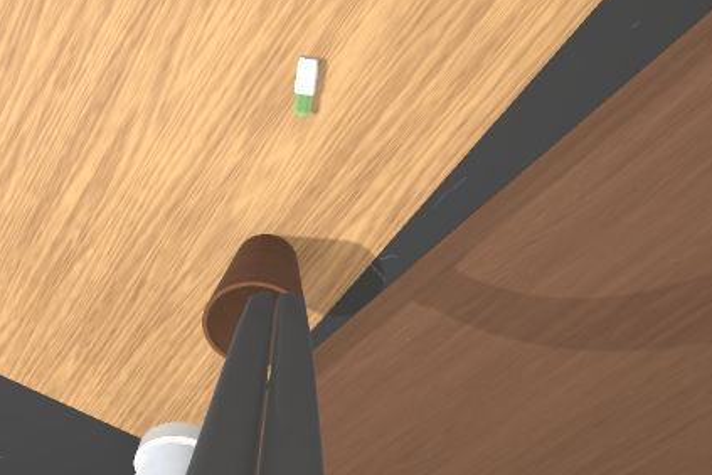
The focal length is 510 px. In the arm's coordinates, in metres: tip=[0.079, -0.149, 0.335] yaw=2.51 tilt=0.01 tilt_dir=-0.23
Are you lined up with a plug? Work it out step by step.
Plug: at (305, 85)
Spot straight below the gripper: (305, 77)
Offset right in the picture: about 0.000 m
Offset up in the picture: about -0.005 m
Picture right, in the arm's axes = (cos(yaw), sin(yaw)) = (cos(2.51), sin(2.51)) = (-0.807, 0.590)
Picture up, in the arm's axes = (-sin(yaw), cos(yaw)) = (-0.590, -0.807)
Move = offset right * picture right + offset up * picture up = 0.000 * (-0.807, 0.590) + (-0.005) * (-0.590, -0.807) = (0.003, 0.004) m
New position = tip + move = (0.079, -0.149) + (0.003, 0.004) = (0.082, -0.145) m
Length of the move = sqrt(0.003^2 + 0.004^2) = 0.005 m
Lined up (within 0.02 m)? 0.005 < 0.02, so yes
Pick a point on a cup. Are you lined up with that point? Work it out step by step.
Cup: at (249, 268)
Spot straight below the gripper: (305, 77)
Offset right in the picture: about -0.037 m
Offset up in the picture: about -0.119 m
Picture right, in the arm's axes = (cos(yaw), sin(yaw)) = (cos(2.51), sin(2.51)) = (-0.807, 0.590)
Picture up, in the arm's axes = (-sin(yaw), cos(yaw)) = (-0.590, -0.807)
Move = offset right * picture right + offset up * picture up = -0.037 * (-0.807, 0.590) + (-0.119) * (-0.590, -0.807) = (0.100, 0.074) m
New position = tip + move = (0.079, -0.149) + (0.100, 0.074) = (0.179, -0.075) m
Length of the move = sqrt(0.100^2 + 0.074^2) = 0.124 m
Lined up (within 0.02 m)? 0.124 >= 0.02, so no
